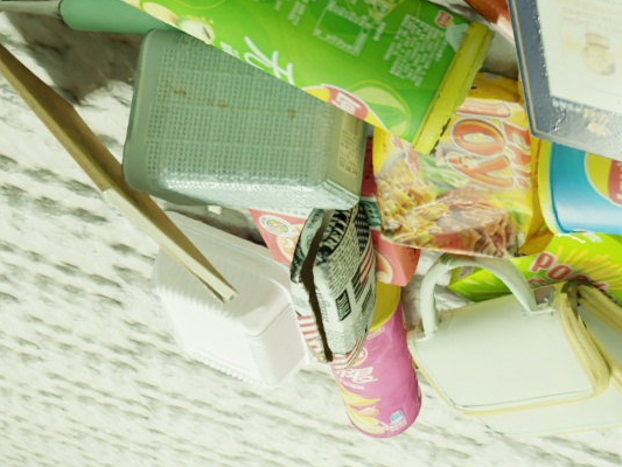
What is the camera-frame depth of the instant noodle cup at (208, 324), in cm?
88.1
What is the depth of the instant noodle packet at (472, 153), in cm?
61.2
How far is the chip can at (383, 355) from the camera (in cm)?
86.7
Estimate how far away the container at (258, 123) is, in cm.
60.3
